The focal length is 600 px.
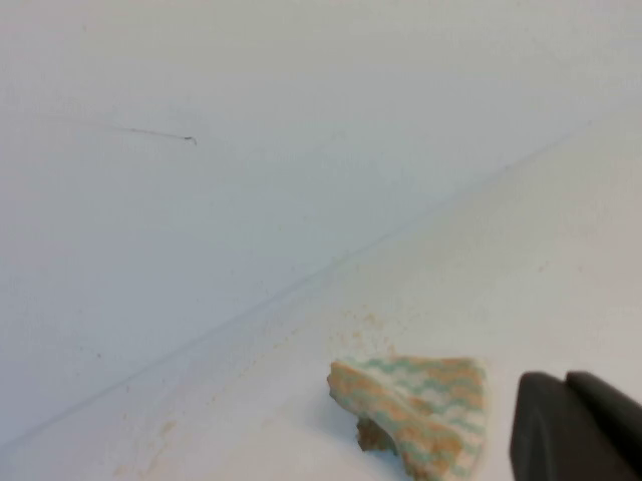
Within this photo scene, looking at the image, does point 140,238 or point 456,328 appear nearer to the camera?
point 456,328

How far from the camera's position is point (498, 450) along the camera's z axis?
0.321 metres

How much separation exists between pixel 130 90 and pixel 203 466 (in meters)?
0.315

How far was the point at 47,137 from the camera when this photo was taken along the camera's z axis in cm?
54.4

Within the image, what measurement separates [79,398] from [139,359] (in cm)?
9.7

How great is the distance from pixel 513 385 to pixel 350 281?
0.201m

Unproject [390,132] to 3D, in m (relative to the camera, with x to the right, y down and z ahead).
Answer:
(0.068, -0.101, 0.532)

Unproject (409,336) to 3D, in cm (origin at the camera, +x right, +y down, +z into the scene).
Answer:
(6.8, 6.3, 42.8)

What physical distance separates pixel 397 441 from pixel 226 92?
329 mm

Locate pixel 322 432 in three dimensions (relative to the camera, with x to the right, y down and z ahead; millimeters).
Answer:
(6, 125, 409)

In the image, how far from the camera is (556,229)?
0.421 meters

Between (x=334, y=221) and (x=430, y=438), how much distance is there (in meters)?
0.286

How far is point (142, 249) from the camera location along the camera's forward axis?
0.605 meters

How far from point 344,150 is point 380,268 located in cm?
11.4

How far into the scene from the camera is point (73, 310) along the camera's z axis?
0.645 meters

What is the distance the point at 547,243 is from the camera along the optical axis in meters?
0.416

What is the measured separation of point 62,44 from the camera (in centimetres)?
50.1

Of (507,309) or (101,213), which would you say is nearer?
(507,309)

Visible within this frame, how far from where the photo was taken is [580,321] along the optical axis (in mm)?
353

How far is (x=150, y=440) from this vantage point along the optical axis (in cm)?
53.3

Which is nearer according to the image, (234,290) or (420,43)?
(420,43)
